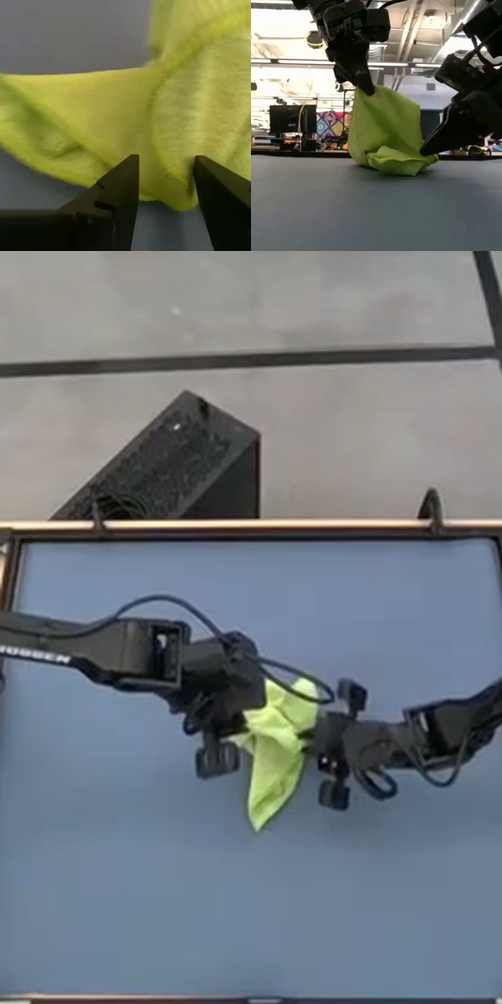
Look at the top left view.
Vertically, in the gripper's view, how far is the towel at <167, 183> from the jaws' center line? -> 1.1 cm down.
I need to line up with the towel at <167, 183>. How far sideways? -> 0.2 cm to the right.
